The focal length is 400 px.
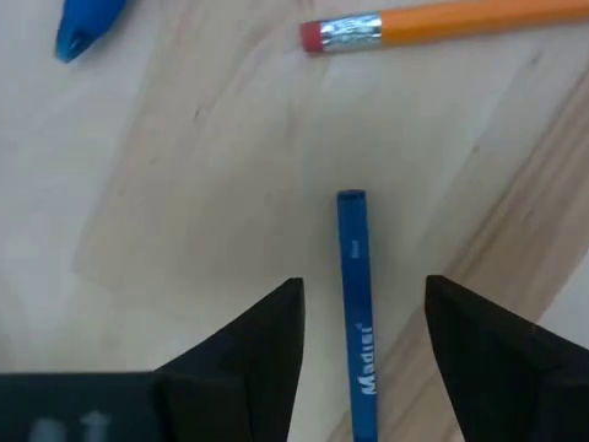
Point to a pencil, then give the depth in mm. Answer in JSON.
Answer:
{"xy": [484, 19], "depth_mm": 94}

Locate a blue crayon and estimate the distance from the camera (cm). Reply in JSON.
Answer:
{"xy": [352, 306], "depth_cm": 11.2}

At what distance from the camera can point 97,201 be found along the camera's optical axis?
11.6cm

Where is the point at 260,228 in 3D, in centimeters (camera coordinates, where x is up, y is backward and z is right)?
(-0.2, -11.3, -0.9)

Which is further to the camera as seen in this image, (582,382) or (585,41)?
(585,41)

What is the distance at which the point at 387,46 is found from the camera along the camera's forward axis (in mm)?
99

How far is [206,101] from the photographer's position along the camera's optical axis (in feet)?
0.352

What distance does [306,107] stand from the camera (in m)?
0.105

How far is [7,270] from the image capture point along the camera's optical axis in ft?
0.405

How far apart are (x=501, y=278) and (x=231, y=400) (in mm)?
88

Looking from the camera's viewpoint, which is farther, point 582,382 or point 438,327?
point 438,327

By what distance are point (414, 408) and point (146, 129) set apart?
11.3 centimetres

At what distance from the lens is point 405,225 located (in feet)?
0.355

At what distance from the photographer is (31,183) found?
0.117 m

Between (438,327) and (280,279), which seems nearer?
(438,327)

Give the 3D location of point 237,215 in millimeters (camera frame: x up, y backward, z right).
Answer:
(1, -113, -16)

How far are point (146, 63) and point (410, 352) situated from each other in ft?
0.358

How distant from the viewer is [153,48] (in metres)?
0.106

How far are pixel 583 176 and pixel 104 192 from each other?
0.131m
